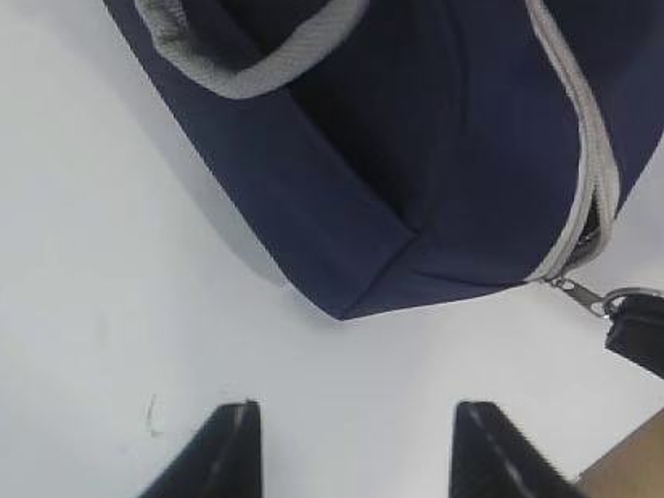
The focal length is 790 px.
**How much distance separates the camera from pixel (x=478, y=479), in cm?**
Pixel (x=478, y=479) sits about 10.0 cm away.

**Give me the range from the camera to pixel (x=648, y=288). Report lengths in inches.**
Maybe 16.3 in.

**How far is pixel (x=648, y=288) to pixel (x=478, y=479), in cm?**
Approximately 34.8 cm.

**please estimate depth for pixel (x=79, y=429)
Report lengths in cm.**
The camera is 34.2 cm from pixel (x=79, y=429).

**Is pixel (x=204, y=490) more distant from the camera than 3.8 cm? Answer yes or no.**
yes

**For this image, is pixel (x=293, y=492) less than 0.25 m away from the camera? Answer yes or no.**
no

